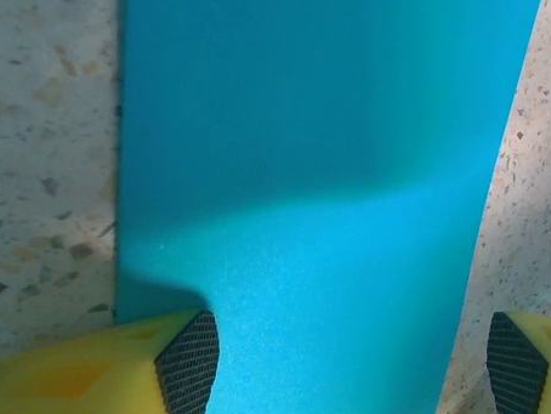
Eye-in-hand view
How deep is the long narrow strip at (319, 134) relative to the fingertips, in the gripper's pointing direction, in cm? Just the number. 1.7
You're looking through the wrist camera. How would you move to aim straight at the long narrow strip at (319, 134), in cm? 0.6 left / 3.5 up
